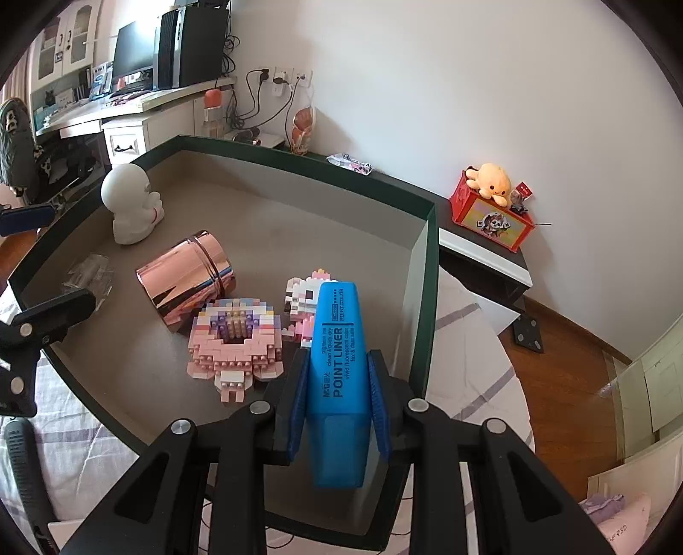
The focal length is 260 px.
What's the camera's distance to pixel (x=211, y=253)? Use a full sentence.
From the viewpoint of this photo, pixel (x=211, y=253) is 13.6 cm away.

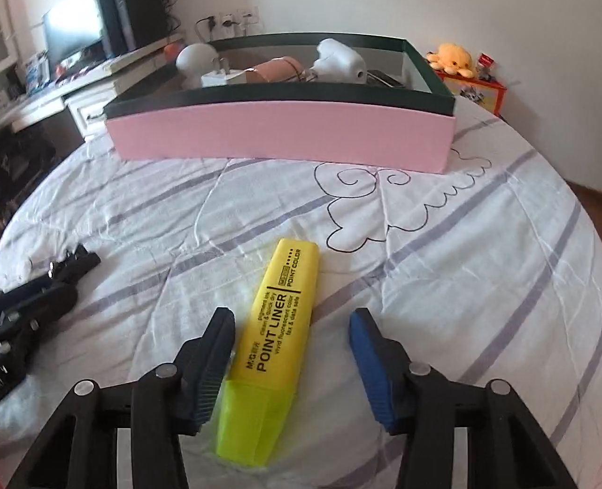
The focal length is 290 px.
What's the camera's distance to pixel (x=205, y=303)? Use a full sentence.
From the viewpoint of this photo, pixel (x=205, y=303) is 12.9 cm away.

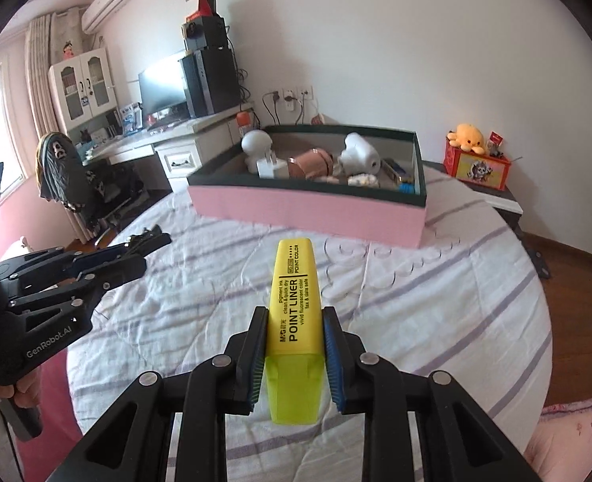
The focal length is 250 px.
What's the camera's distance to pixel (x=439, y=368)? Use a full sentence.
From the viewpoint of this photo, pixel (x=439, y=368) is 12.5 cm away.

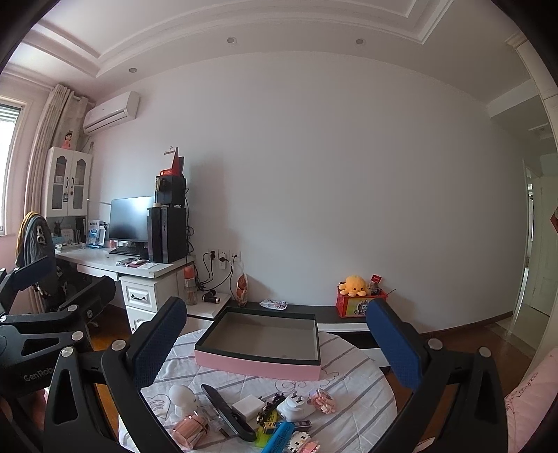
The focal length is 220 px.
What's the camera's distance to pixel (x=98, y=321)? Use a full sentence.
From the viewpoint of this photo, pixel (x=98, y=321) is 146.6 cm away.

